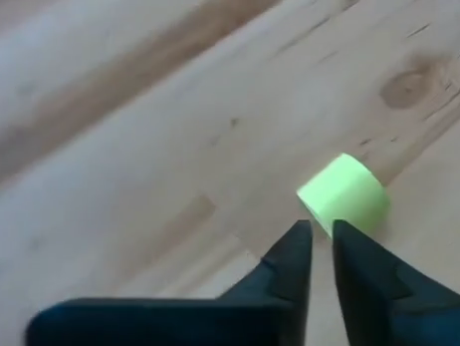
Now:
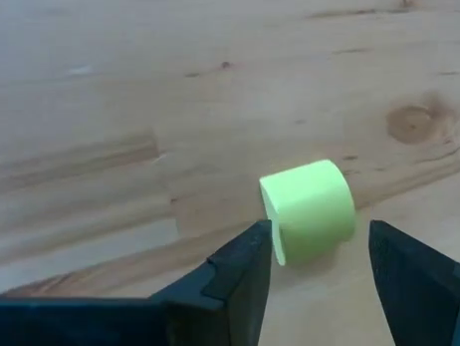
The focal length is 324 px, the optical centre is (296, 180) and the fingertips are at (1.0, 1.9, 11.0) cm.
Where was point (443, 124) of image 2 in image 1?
[436, 73]
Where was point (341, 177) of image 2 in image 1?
[360, 165]
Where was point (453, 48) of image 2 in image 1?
[413, 7]
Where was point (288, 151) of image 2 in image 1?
[308, 160]
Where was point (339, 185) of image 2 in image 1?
[360, 173]
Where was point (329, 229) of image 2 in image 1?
[364, 210]
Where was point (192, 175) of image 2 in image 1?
[244, 213]
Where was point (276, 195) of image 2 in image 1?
[314, 202]
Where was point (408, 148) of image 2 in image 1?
[412, 109]
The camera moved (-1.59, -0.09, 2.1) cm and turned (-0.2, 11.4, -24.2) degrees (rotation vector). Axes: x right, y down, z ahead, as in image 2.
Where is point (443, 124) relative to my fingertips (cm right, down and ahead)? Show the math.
Match in image 1: (436, 73)
Lens distortion: small
Without the rotation = (436, 73) rotated by (0.2, -11.4, 24.2) degrees = (395, 129)
Disparity in x = 395 - 443 = -48 px
Pixels from centre = 395 - 296 = 99 px
Depth = (focal length × move right - pixels from centre × move ahead) / disparity = (324 × (-1.59) - 99 × 2.1) / (-48) = (-515.16 - 207.9) / (-48) = -723.06 / (-48) = 15.1 cm
Right of the camera = (x - centre x) × depth / focal length = (443 - 296) × 15.1 / 324 = 6.9 cm
Down from the camera = (y - centre y) × depth / focal length = (124 - 180) × 15.1 / 324 = -2.6 cm
From the fingertips = (right, down, depth) - fingertips = (6.9, -2.6, 15.1) - (1.0, 1.9, 11.0) = (5.9, -4.5, 4.1) cm
Between the fingers? no
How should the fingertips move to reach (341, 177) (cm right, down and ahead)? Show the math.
Match in image 1: (360, 165)
Lens distortion: small
Without the rotation = (360, 165) rotated by (0.2, -11.4, 24.2) degrees = (297, 178)
Disparity in x = 297 - 341 = -44 px
Pixels from centre = 297 - 296 = 1 px
Depth = (focal length × move right - pixels from centre × move ahead) / disparity = (324 × (-1.59) - 1 × 2.1) / (-44) = (-515.16 - 2.1) / (-44) = -517.26 / (-44) = 11.8 cm
Right of the camera = (x - centre x) × depth / focal length = (341 - 296) × 11.8 / 324 = 1.6 cm
Down from the camera = (y - centre y) × depth / focal length = (177 - 180) × 11.8 / 324 = -0.1 cm
From the fingertips = (right, down, depth) - fingertips = (1.6, -0.1, 11.8) - (1.0, 1.9, 11.0) = (0.6, -2.0, 0.8) cm
Between the fingers? maybe
